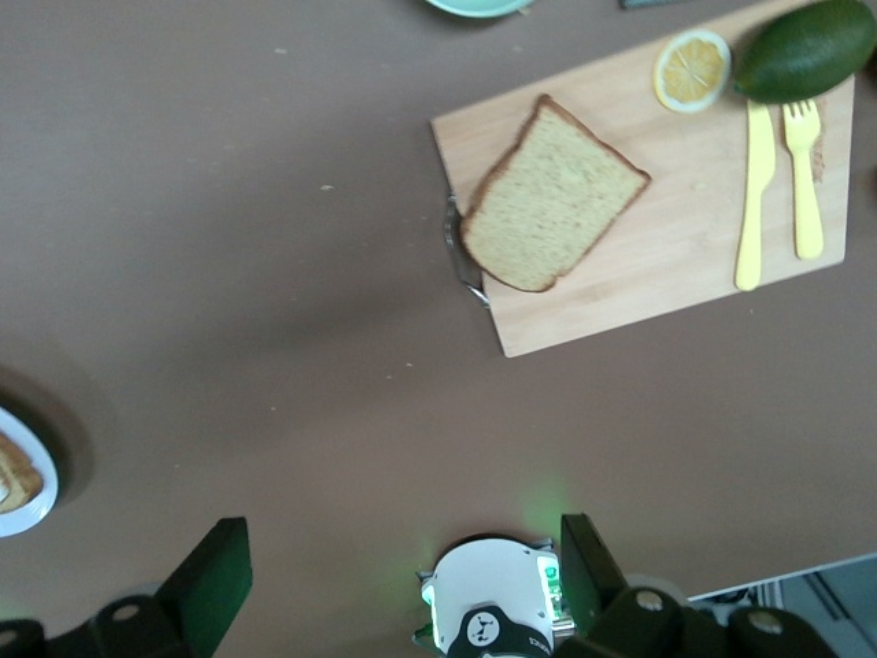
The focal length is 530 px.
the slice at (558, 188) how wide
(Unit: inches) 5.5 in
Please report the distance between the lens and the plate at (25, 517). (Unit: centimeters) 59.7 cm
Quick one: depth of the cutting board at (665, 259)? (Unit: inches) 19.3 in
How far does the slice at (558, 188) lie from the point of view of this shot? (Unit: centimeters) 43.7 cm
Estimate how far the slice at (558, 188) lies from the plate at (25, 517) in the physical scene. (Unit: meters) 0.677 m
